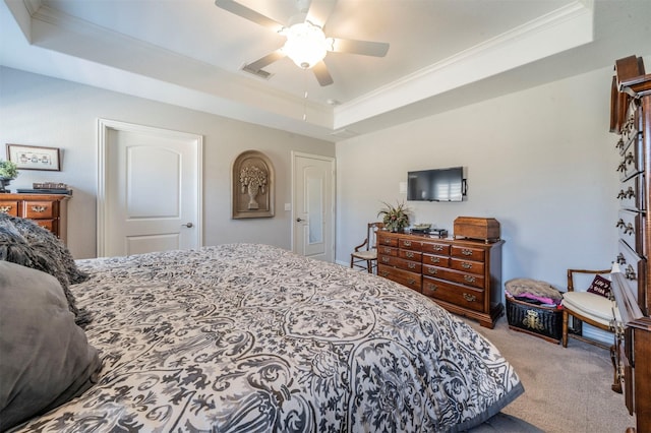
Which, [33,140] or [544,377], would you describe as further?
[33,140]

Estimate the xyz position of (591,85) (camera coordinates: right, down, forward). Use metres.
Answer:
(2.38, -1.17, 2.25)

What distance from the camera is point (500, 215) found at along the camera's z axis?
9.26ft

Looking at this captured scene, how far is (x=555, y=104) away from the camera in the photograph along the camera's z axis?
244 cm

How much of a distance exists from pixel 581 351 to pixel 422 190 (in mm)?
2118

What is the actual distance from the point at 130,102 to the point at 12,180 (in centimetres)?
128

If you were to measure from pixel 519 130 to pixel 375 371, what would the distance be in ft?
9.94

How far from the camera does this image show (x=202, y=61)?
8.71 ft

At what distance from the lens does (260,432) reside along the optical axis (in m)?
0.55

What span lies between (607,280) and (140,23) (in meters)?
4.51

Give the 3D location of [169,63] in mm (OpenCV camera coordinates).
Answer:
(-1576, -1545, 2541)

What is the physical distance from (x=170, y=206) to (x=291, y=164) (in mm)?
1893

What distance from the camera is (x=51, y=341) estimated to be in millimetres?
564

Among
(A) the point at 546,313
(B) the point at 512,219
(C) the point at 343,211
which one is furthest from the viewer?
(C) the point at 343,211

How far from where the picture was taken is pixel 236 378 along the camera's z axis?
24.4 inches

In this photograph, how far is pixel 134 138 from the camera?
294 cm

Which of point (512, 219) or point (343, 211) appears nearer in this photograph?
point (512, 219)

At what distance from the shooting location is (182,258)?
1.88 metres

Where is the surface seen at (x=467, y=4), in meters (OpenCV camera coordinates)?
(1.06, -1.58, 1.88)

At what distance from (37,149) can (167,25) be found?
1708mm

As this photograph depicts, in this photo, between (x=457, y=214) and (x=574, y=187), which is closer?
(x=574, y=187)

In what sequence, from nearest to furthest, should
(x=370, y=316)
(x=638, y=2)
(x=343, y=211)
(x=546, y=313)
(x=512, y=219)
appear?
(x=370, y=316) < (x=638, y=2) < (x=546, y=313) < (x=512, y=219) < (x=343, y=211)

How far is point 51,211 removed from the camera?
2.10 m
